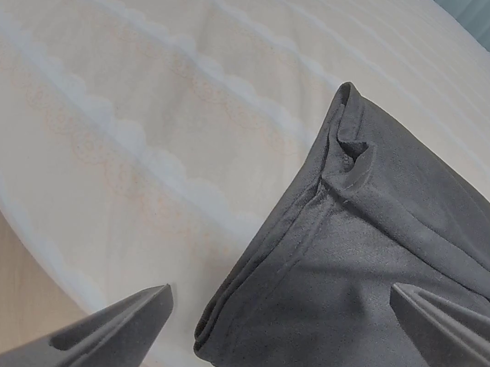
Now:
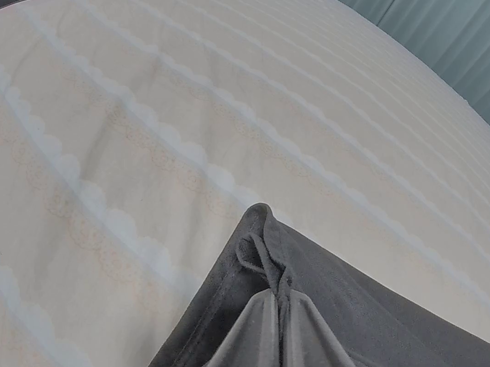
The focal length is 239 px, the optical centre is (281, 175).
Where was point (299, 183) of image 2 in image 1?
[372, 79]
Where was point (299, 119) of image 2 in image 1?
[359, 34]
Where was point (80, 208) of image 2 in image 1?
[200, 73]
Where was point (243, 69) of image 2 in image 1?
out of view
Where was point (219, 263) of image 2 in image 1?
[327, 122]
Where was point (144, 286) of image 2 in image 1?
[271, 133]
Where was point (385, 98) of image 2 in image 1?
[421, 33]
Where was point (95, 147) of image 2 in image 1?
[202, 32]
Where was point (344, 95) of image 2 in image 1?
[388, 24]
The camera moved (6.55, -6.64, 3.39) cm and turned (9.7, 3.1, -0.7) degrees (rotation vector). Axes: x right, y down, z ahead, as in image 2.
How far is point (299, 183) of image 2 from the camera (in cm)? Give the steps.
Same point in image 1: (372, 79)
Lens distortion: too large to triangulate
Estimated depth ≈ 21.3 cm
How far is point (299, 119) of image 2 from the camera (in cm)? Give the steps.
Same point in image 1: (359, 34)
Lens distortion: too large to triangulate
Estimated depth ≈ 26.8 cm
